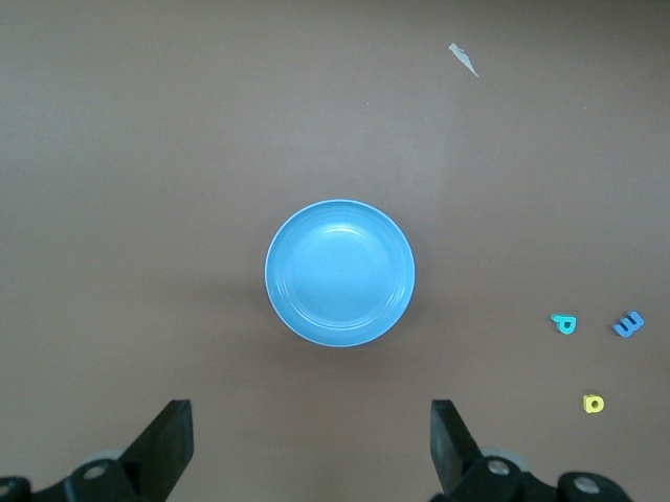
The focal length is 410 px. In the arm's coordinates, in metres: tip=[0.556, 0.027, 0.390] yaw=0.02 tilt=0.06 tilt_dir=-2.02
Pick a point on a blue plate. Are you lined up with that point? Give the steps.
Blue plate: at (340, 260)
Spot straight below the gripper: (338, 260)
Error right in the image ≈ 0.003 m
Error up in the image ≈ 0.000 m
Image right, in the arm's axes = (cos(yaw), sin(yaw)) = (cos(0.02), sin(0.02)) = (1.000, 0.020)
Image up, in the arm's axes = (-sin(yaw), cos(yaw)) = (-0.020, 1.000)
Move = error right × image right + error up × image up = 0.003 × (1.000, 0.020) + 0.000 × (-0.020, 1.000) = (0.003, 0.000) m
New position = tip + move = (0.556, 0.027) + (0.003, 0.000) = (0.559, 0.027) m
Length of the move = √(0.003² + 0.000²) = 0.003 m
Lined up (within 0.02 m)? 0.003 < 0.02, so yes
